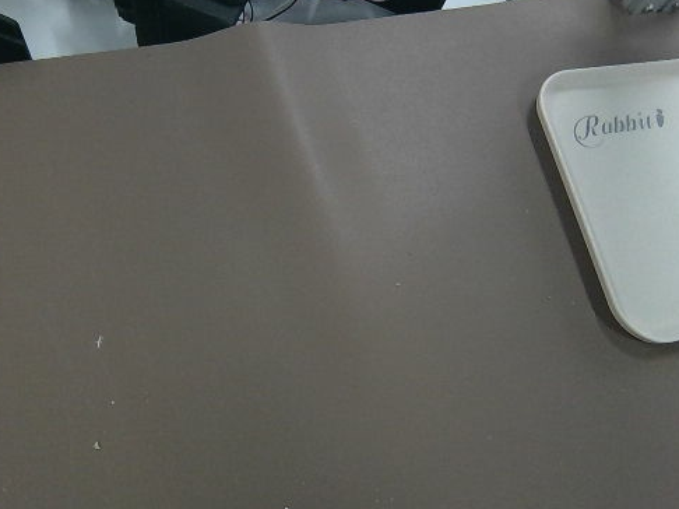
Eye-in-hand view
checking depth order, point (654,339) or point (228,435) nearer the camera?
=> point (228,435)
checking depth order, point (38,264) or point (104,6) nearer the camera?
=> point (38,264)
checking depth order, point (563,211) or point (69,21) nearer the camera?
=> point (563,211)
How far is point (422,155) from where the picture was taken? Report lengths in millimeters.
=> 477mm
what's the real distance point (422,155) to point (563,211)
Report lengths in millimeters.
=> 113mm
In three-dimensional space, how far apart are point (228,435) and point (654,339)? Report lengths in millimeters.
=> 296mm
Q: distance between point (38,264) and point (104,6)? Report lengths in millimeters.
=> 310mm
